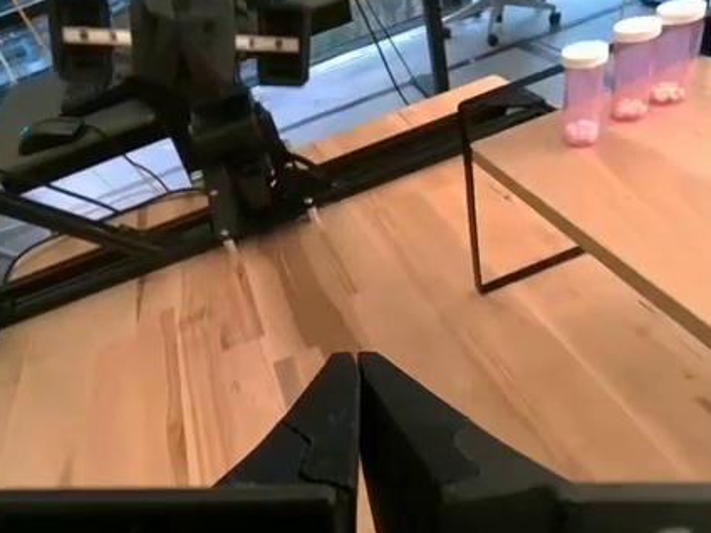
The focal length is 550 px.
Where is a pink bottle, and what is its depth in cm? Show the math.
Location: (586, 56)
Edge pixels: (585, 42), (585, 144)
Size in the image = 144 - 42 = 102 px
True size ~ 6.3 cm
Depth = focal length * true size / size in the image = 550 * 6.3 / 102 = 34.0 cm
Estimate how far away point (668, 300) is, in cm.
25.3
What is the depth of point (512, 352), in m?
0.43
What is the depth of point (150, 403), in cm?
49.1
